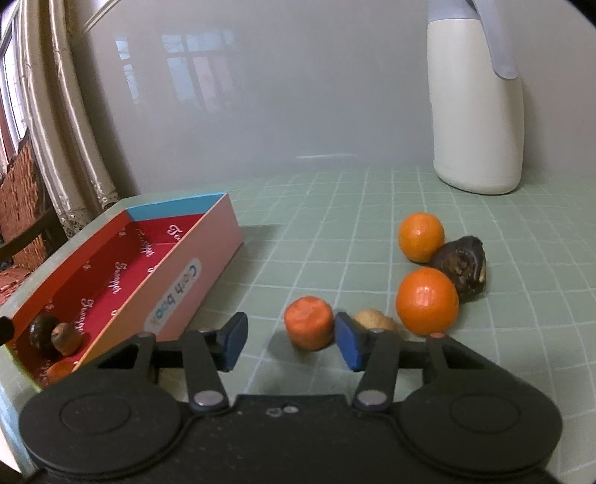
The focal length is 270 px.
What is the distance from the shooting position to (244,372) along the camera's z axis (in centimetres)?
16.1

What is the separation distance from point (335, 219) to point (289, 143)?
231mm

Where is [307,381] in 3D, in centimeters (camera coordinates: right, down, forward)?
(0.9, 7.3, 14.7)

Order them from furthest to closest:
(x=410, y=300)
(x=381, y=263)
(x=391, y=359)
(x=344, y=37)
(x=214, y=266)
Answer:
(x=344, y=37)
(x=214, y=266)
(x=381, y=263)
(x=410, y=300)
(x=391, y=359)

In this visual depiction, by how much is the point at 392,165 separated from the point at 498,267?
0.917 feet

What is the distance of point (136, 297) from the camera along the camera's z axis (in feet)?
0.501

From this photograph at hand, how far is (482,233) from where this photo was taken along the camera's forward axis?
217mm

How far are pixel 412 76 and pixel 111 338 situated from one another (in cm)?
46.2

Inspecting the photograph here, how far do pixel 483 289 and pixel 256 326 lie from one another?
162mm

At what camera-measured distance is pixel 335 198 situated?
0.337 metres

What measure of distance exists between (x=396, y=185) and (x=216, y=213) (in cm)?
22.9

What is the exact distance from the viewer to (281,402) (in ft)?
0.185

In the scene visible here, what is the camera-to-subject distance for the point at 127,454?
3.4 cm

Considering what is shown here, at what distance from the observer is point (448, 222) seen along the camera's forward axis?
0.800 ft

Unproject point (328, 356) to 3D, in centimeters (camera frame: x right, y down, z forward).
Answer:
(2.2, 6.2, 15.8)

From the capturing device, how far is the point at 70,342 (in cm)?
18.4

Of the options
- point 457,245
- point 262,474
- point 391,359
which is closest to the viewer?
point 262,474

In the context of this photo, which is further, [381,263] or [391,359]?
[381,263]

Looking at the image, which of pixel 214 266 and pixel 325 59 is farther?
pixel 325 59

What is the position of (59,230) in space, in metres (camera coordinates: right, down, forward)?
(-0.730, -0.075, 0.634)

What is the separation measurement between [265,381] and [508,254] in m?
0.220

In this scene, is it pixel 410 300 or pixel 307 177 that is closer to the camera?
pixel 410 300

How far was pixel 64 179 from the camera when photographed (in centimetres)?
53.5
